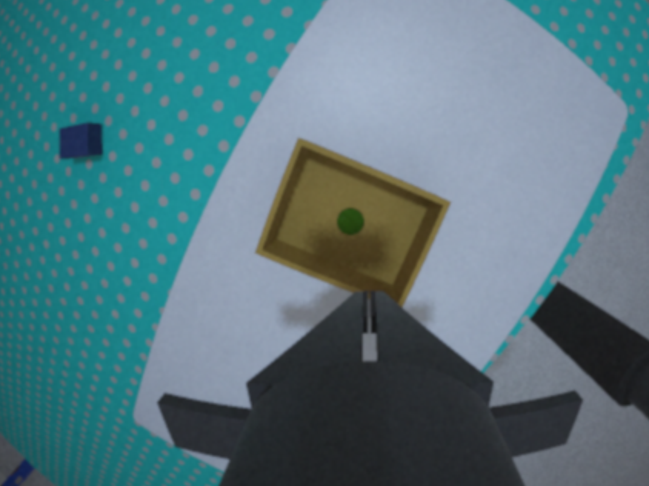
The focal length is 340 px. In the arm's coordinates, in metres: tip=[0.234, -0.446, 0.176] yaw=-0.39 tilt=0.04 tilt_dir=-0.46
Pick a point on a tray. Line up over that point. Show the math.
Tray: at (340, 254)
Spot straight below the gripper: (363, 250)
Offset right in the image: about -0.018 m
Offset up in the image: about -0.003 m
Image right, in the arm's axes = (cos(yaw), sin(yaw)) = (cos(-0.39), sin(-0.39)) = (0.925, -0.380)
Image up, in the arm's axes = (-sin(yaw), cos(yaw)) = (0.380, 0.925)
Move = offset right * image right + offset up * image up = -0.018 * (0.925, -0.380) + (-0.003) * (0.380, 0.925) = (-0.018, 0.004) m
Target = tip + move = (0.234, -0.446) + (-0.018, 0.004) = (0.216, -0.442) m
Distance to move = sqrt((-0.018)^2 + 0.004^2) = 0.018 m
Lined up already (within 0.02 m)? 0.018 < 0.02, so yes
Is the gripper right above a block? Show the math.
Block: at (80, 140)
Spot straight below the gripper: (363, 250)
Offset right in the image: about -0.249 m
Offset up in the image: about 0.095 m
Image right, in the arm's axes = (cos(yaw), sin(yaw)) = (cos(-0.39), sin(-0.39)) = (0.925, -0.380)
Image up, in the arm's axes = (-sin(yaw), cos(yaw)) = (0.380, 0.925)
Move = offset right * image right + offset up * image up = -0.249 * (0.925, -0.380) + 0.095 * (0.380, 0.925) = (-0.194, 0.182) m
Target = tip + move = (0.234, -0.446) + (-0.194, 0.182) = (0.040, -0.264) m
Distance to move = sqrt((-0.194)^2 + 0.182^2) = 0.266 m
Lined up (within 0.02 m)? 0.266 >= 0.02, so no
